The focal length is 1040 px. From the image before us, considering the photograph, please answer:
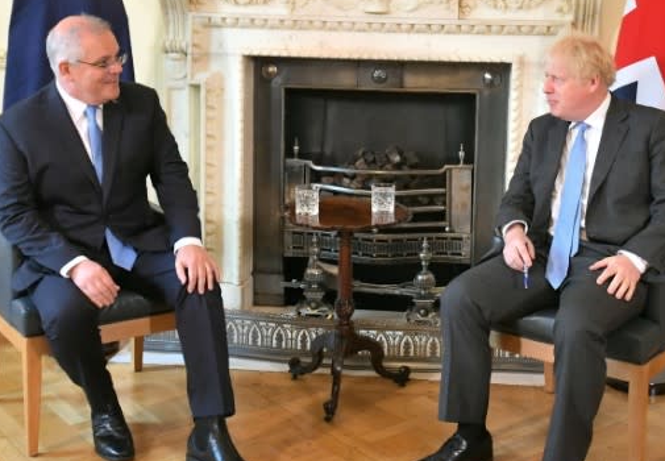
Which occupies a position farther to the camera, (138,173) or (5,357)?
(5,357)

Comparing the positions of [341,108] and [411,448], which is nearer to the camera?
[411,448]

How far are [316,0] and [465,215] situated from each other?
1.01 metres

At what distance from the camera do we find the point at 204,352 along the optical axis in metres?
2.77

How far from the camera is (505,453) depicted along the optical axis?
9.65 feet

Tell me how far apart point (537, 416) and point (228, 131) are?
158cm

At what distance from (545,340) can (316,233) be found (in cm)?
153

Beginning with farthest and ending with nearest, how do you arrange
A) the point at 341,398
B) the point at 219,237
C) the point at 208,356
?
the point at 219,237 > the point at 341,398 > the point at 208,356

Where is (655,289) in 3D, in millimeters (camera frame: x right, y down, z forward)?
(837, 152, 2718)

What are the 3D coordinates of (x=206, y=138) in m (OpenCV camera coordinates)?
(-0.48, -0.35, 3.93)

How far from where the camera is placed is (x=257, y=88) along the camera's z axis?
399 cm

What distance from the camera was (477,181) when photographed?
400cm

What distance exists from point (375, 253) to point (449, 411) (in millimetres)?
1402

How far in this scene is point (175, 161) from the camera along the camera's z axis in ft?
9.93

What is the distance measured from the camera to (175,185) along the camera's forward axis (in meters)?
3.01

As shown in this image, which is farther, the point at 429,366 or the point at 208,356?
the point at 429,366

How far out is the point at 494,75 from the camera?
12.8 feet

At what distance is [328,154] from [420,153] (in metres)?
0.37

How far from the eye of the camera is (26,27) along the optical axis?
364cm

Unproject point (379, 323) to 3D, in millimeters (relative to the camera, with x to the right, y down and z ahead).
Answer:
(167, 328, 3683)

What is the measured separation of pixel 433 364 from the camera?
3546 millimetres

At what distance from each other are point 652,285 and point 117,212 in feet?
4.81

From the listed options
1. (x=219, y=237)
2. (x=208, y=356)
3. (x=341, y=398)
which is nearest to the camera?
(x=208, y=356)
